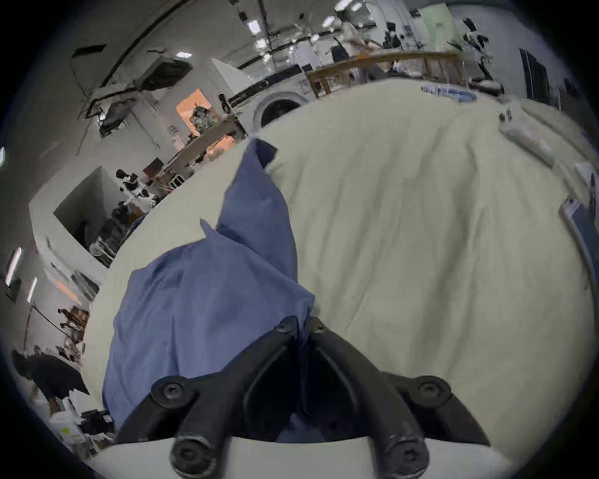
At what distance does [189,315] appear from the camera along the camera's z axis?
0.14 metres

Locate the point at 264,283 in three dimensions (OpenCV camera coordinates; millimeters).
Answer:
(-25, 32, 125)

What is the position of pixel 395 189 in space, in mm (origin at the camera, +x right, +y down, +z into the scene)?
(96, -50, 160)

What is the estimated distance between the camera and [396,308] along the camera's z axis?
101 mm

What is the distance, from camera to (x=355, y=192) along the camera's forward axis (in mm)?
183

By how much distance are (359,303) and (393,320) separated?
27mm

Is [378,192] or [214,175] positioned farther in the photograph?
[214,175]

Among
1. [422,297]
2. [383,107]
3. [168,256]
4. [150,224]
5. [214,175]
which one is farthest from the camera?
[150,224]

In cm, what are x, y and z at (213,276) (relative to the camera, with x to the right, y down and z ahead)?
(-7.8, 3.4, 14.9)

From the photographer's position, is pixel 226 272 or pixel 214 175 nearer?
pixel 226 272

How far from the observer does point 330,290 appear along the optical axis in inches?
5.23

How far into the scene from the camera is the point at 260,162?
0.21 metres

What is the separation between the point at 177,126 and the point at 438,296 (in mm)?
7242

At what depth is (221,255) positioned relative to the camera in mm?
150

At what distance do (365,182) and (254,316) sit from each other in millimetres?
171

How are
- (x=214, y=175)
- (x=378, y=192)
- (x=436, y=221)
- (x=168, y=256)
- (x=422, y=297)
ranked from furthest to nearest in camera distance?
(x=214, y=175) → (x=168, y=256) → (x=378, y=192) → (x=436, y=221) → (x=422, y=297)

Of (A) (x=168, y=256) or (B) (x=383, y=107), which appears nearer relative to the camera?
(A) (x=168, y=256)

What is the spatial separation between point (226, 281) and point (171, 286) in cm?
16.0

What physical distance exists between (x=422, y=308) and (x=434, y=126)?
28.9 cm

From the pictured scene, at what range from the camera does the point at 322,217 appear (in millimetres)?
182

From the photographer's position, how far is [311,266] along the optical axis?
15.5 cm

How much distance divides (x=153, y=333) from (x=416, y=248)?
286 millimetres

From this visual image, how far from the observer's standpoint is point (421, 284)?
0.10 metres
